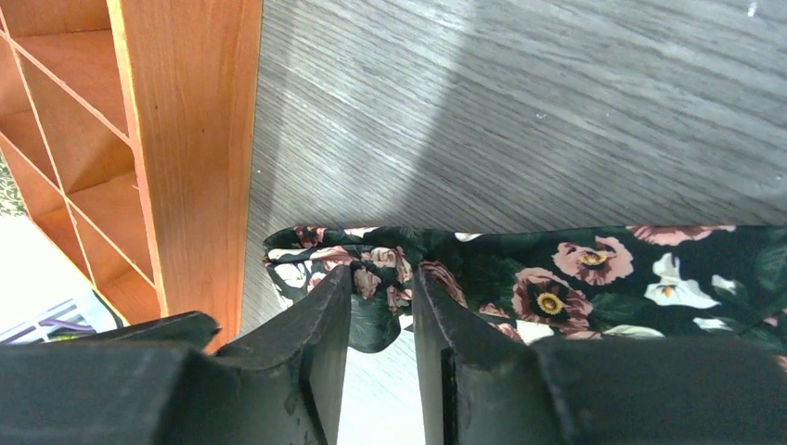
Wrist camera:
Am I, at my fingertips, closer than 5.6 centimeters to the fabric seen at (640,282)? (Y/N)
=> N
